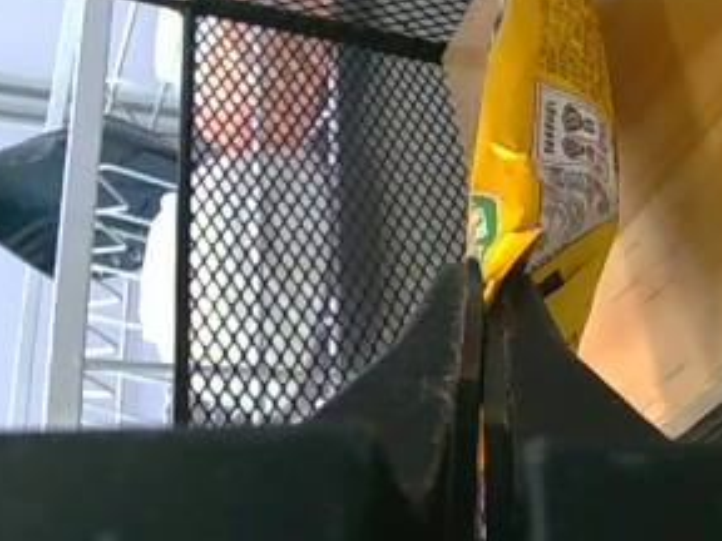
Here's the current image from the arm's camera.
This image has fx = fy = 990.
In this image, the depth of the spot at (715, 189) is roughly 174 millimetres.
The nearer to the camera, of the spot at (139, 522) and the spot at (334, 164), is the spot at (139, 522).
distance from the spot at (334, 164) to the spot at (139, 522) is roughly 359 millimetres
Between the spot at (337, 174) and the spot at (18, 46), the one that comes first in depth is the spot at (337, 174).
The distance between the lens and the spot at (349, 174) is 388 millimetres.
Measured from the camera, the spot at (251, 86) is 400 millimetres away.
